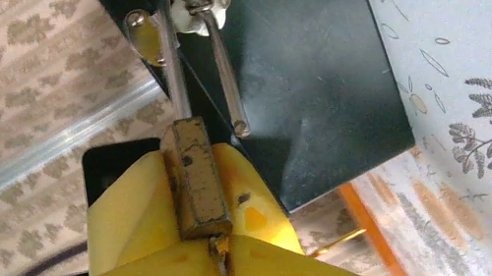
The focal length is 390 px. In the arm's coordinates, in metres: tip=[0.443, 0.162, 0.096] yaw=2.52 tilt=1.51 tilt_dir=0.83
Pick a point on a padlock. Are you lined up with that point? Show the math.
Padlock: pixel (194, 178)
Spot straight below the gripper: (272, 228)
Error right in the picture ≈ -0.021 m
Error up in the picture ≈ 0.001 m
Picture right, in the arm's axes = (cos(yaw), sin(yaw)) = (cos(2.52), sin(2.52)) = (-0.813, 0.582)
Picture up, in the arm's axes = (-sin(yaw), cos(yaw)) = (-0.582, -0.813)
Move = error right · picture right + error up · picture up = -0.021 · (-0.813, 0.582) + 0.001 · (-0.582, -0.813) = (0.016, -0.013) m
New position = tip + move = (0.443, 0.162) + (0.016, -0.013) = (0.459, 0.149) m
Distance to move = √(0.016² + (-0.013)²) = 0.021 m
Lined up (within 0.02 m)? 0.021 ≥ 0.02, so no
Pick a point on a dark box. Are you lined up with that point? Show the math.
Dark box: pixel (290, 20)
Spot straight below the gripper: (272, 228)
Error right in the picture ≈ -0.031 m (measured parallel to the ground, though from here the point appears right of the landing spot)
Error up in the picture ≈ -0.063 m (measured parallel to the ground, though from here the point appears above the landing spot)
Picture right, in the arm's axes = (cos(yaw), sin(yaw)) = (cos(2.52), sin(2.52)) = (-0.813, 0.582)
Picture up, in the arm's axes = (-sin(yaw), cos(yaw)) = (-0.582, -0.813)
Move = error right · picture right + error up · picture up = -0.031 · (-0.813, 0.582) + (-0.063) · (-0.582, -0.813) = (0.062, 0.033) m
New position = tip + move = (0.443, 0.162) + (0.062, 0.033) = (0.505, 0.195) m
Distance to move = √(0.062² + 0.033²) = 0.070 m
Lined up (within 0.02 m)? 0.070 ≥ 0.02, so no
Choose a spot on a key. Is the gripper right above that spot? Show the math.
Key: pixel (214, 249)
Spot straight below the gripper: (272, 228)
Error right in the picture ≈ -0.009 m
Error up in the picture ≈ 0.009 m (measured parallel to the ground, though from here the point appears below the landing spot)
Picture right, in the arm's axes = (cos(yaw), sin(yaw)) = (cos(2.52), sin(2.52)) = (-0.813, 0.582)
Picture up, in the arm's axes = (-sin(yaw), cos(yaw)) = (-0.582, -0.813)
Move = error right · picture right + error up · picture up = -0.009 · (-0.813, 0.582) + 0.009 · (-0.582, -0.813) = (0.002, -0.013) m
New position = tip + move = (0.443, 0.162) + (0.002, -0.013) = (0.445, 0.149) m
Distance to move = √(0.002² + (-0.013)²) = 0.013 m
Lined up (within 0.02 m)? 0.013 < 0.02, so yes
